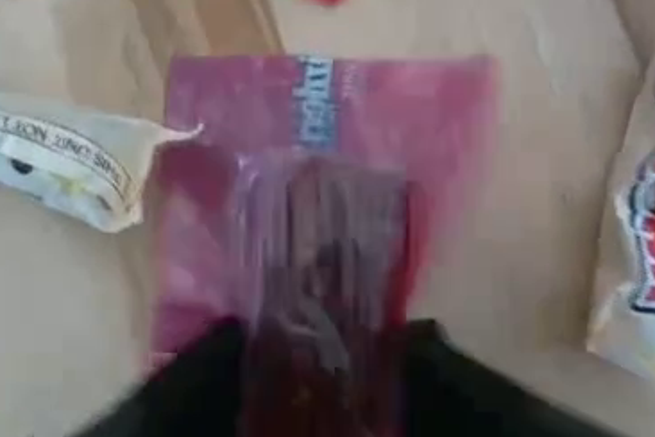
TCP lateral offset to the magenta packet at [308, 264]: 0.003 m left
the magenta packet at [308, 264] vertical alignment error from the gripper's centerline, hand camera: 0.020 m up
